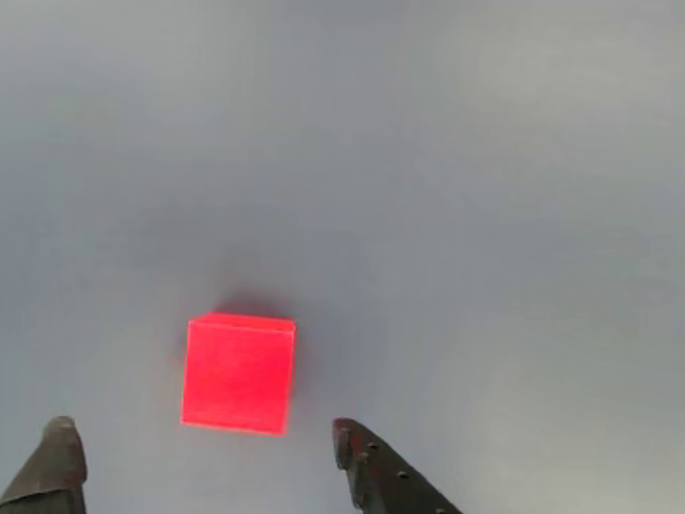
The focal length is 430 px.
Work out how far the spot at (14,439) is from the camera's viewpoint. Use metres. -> 0.147
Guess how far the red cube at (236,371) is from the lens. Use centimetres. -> 13.0
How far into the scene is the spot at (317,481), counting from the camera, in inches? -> 6.6
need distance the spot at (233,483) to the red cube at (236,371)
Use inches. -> 2.6
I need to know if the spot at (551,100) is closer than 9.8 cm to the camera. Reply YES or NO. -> NO
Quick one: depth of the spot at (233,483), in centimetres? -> 16.3
